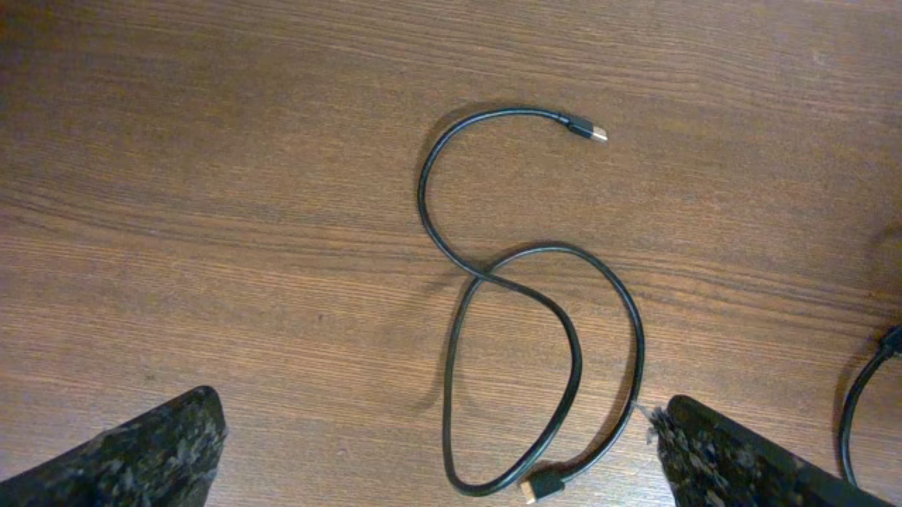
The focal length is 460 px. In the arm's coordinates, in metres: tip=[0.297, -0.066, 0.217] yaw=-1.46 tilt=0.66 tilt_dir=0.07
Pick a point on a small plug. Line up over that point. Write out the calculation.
Small plug: at (543, 485)
Spot straight below the gripper: (440, 369)
Offset right in the image ≈ 0.069 m
Offset up in the image ≈ -0.074 m
Image right, in the arm's axes = (cos(yaw), sin(yaw)) = (cos(-1.46), sin(-1.46)) = (0.111, -0.994)
Image up, in the arm's axes = (-sin(yaw), cos(yaw)) = (0.994, 0.111)
Move = offset right × image right + offset up × image up = 0.069 × (0.111, -0.994) + (-0.074) × (0.994, 0.111) = (-0.066, -0.077) m
Target = tip + move = (0.297, -0.066) + (-0.066, -0.077) = (0.231, -0.143) m
Distance to move = √((-0.066)² + (-0.077)²) = 0.101 m
Lined up to begin with (within 0.02 m)? 0.101 ≥ 0.02, so no
